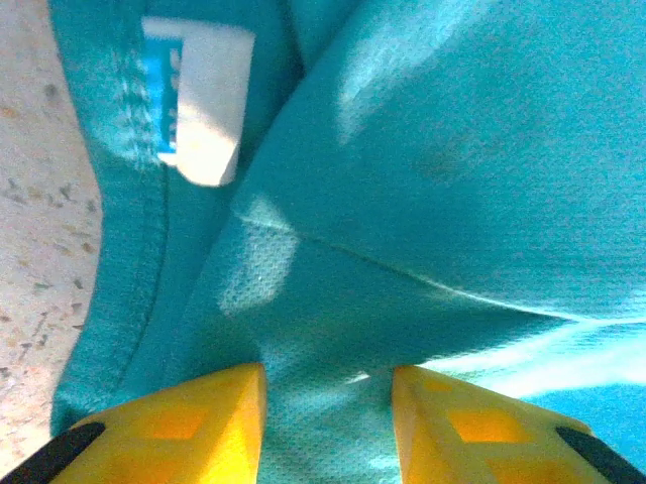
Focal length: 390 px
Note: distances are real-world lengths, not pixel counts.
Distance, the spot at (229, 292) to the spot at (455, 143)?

56 millimetres

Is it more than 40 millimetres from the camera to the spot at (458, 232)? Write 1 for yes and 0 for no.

1

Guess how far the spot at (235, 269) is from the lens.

83 millimetres

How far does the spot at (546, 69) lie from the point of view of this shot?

75 millimetres

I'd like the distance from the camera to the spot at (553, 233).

82 millimetres

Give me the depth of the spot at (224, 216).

84 millimetres

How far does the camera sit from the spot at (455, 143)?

78 millimetres

